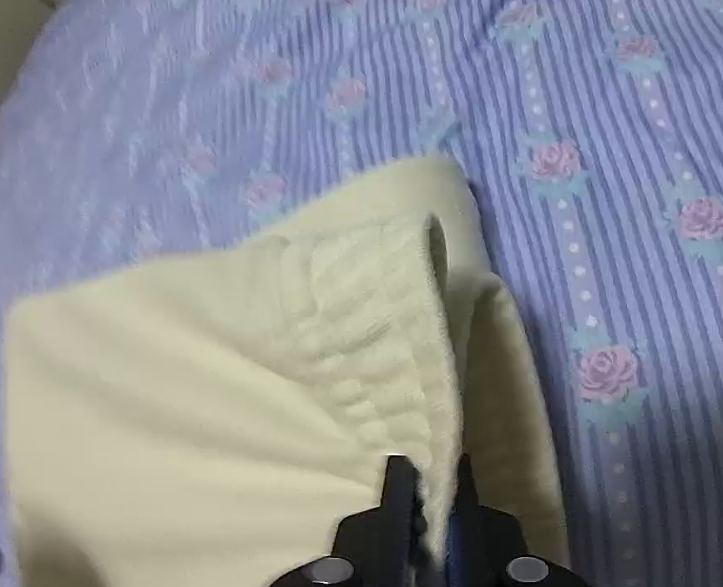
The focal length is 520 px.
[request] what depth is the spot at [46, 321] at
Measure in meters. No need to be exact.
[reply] Somewhere near 0.24 meters.
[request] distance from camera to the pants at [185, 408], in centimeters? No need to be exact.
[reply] It's 19 centimeters away.
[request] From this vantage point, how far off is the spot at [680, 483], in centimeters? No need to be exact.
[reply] About 13 centimeters.
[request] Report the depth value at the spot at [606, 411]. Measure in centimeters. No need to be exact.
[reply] 15 centimeters or so.
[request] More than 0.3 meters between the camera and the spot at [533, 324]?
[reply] no
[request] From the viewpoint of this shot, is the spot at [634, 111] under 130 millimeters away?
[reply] no
